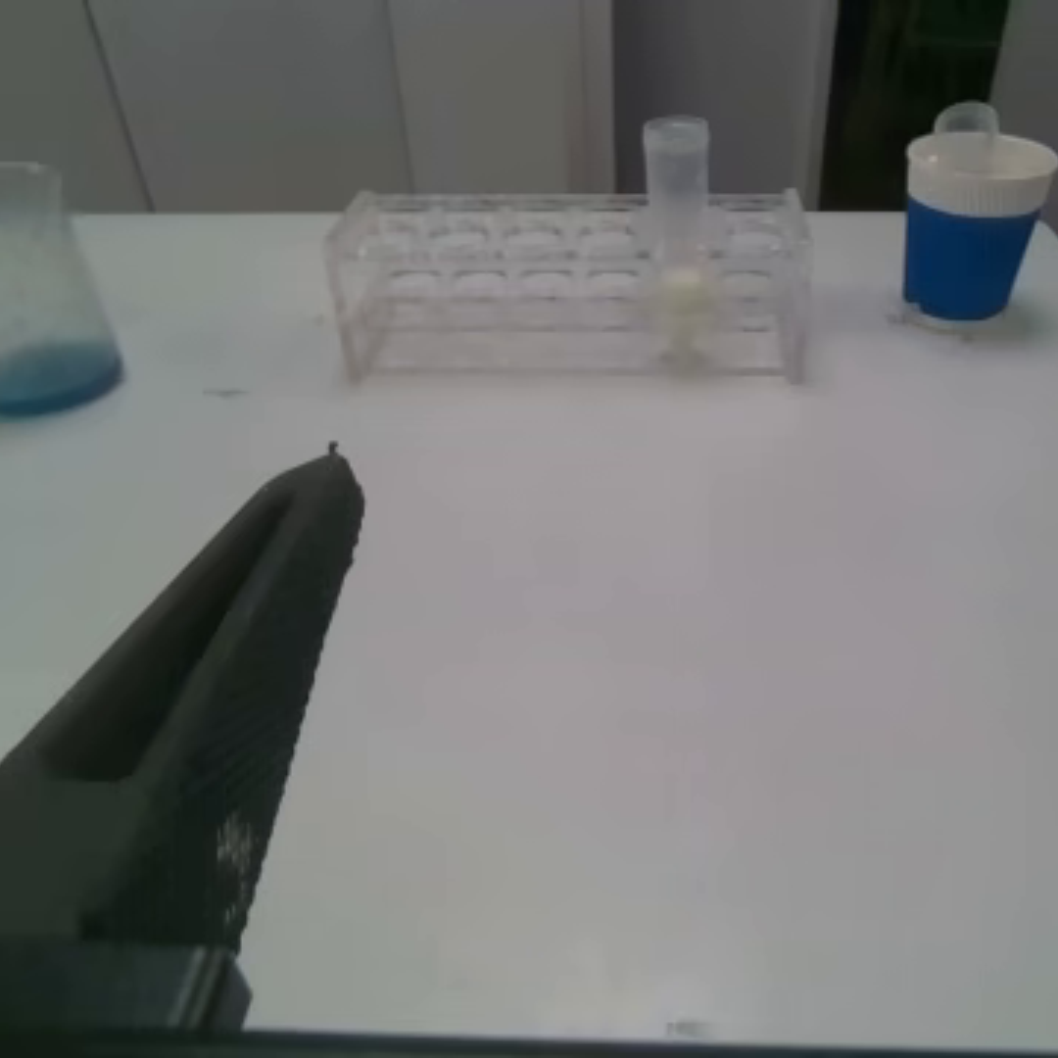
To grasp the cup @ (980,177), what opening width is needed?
6.8 cm.
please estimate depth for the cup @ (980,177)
47.8 cm.
